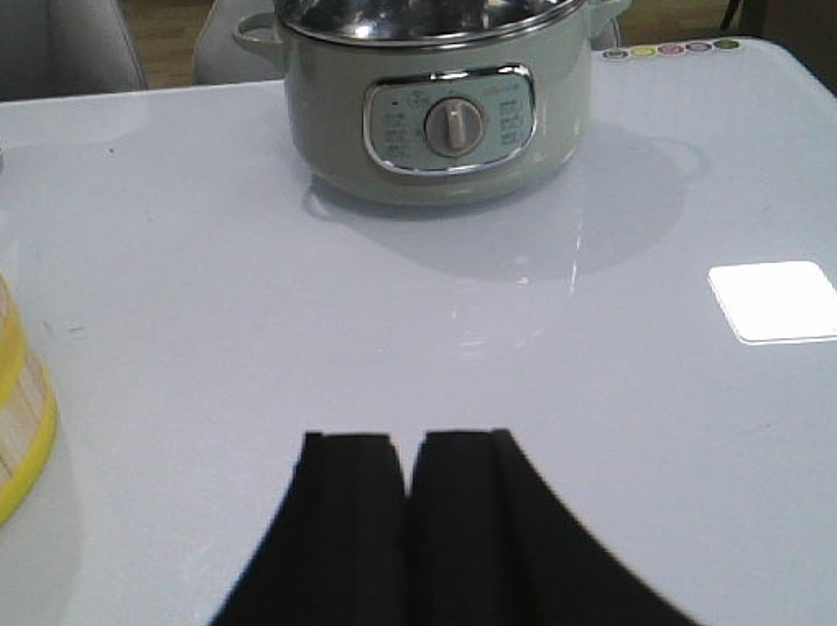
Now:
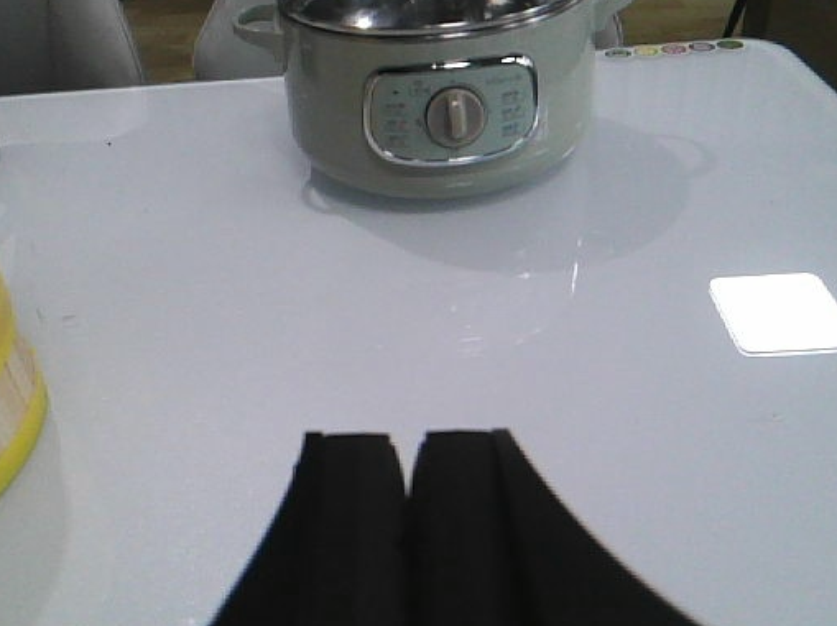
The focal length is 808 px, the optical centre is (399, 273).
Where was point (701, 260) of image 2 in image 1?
[699, 260]
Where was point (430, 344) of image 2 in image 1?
[431, 353]
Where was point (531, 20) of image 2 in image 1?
[529, 30]
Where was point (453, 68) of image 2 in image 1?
[451, 78]
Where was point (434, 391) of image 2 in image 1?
[437, 401]
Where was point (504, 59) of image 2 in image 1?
[501, 70]
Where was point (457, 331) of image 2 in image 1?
[459, 340]
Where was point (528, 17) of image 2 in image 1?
[525, 26]
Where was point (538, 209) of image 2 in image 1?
[537, 215]
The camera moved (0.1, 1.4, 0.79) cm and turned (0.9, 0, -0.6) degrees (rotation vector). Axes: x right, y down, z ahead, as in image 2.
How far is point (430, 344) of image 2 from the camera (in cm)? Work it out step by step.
Match in image 1: (431, 353)
Lens distortion: small
Without the rotation = (431, 353) rotated by (-0.9, 0, 0.6) degrees = (430, 366)
Parallax in y = 366 − 344 = 22 px
Pixels from centre = 366 − 273 = 93 px
Depth = (focal length × move down − pixels from centre × move ahead) / parallax = (808 × 1.4 − 93 × 0.79) / 22 = (1131.2 − 73.47) / 22 = 1057.73 / 22 = 48.1 cm
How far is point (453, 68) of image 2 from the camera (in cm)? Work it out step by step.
Match in image 1: (451, 78)
Lens distortion: small
Without the rotation = (451, 78) rotated by (-0.9, 0, 0.6) degrees = (453, 92)
Parallax in y = 92 − 68 = 24 px
Pixels from centre = 92 − 273 = -181 px
Depth = (focal length × move down − pixels from centre × move ahead) / parallax = (808 × 1.4 − (-181) × 0.79) / 24 = (1131.2 − (-142.99)) / 24 = 1274.19 / 24 = 53.1 cm
